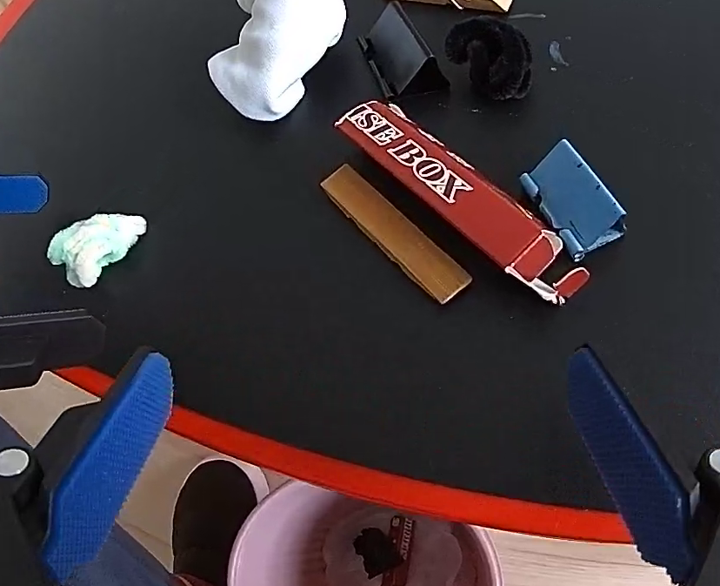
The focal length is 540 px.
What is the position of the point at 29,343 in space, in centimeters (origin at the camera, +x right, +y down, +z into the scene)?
(-8.8, 1.7, 12.4)

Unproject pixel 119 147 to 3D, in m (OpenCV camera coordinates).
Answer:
(-0.109, -0.062, 0.217)

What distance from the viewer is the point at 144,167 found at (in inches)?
8.18

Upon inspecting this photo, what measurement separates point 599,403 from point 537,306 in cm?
5.2

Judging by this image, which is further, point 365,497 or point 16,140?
point 16,140

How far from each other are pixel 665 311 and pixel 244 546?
36.9 centimetres

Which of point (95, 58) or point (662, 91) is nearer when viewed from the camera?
point (662, 91)

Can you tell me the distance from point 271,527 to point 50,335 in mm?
351

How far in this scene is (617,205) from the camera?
0.452ft

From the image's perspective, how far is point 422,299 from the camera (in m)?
0.157

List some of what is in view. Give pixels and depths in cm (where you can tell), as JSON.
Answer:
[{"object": "black fuzzy ring", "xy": [488, 55]}, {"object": "black stand", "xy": [401, 55], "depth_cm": 18.6}]

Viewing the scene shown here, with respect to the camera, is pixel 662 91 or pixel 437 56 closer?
pixel 662 91

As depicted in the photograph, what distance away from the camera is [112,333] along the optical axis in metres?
0.179

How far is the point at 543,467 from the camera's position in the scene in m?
0.130

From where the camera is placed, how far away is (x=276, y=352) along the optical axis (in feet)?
0.530

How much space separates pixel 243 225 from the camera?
0.600 ft

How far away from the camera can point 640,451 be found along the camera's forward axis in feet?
0.268

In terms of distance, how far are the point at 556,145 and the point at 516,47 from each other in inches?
1.45
